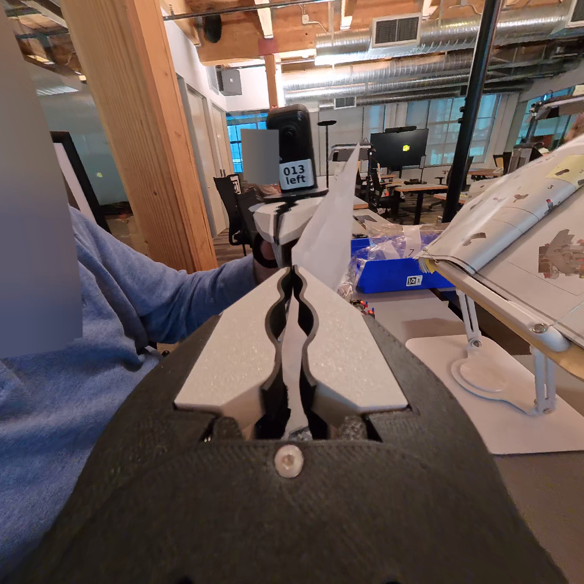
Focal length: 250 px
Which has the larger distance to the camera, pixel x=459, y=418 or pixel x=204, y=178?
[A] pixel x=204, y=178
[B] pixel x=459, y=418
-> [A]
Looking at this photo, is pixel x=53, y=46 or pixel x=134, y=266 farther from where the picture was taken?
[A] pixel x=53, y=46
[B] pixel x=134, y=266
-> [A]
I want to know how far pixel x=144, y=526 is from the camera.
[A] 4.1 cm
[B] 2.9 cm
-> [A]
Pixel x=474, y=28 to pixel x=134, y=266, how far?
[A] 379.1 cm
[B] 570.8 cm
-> [B]
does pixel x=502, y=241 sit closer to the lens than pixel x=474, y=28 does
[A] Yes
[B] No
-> [A]
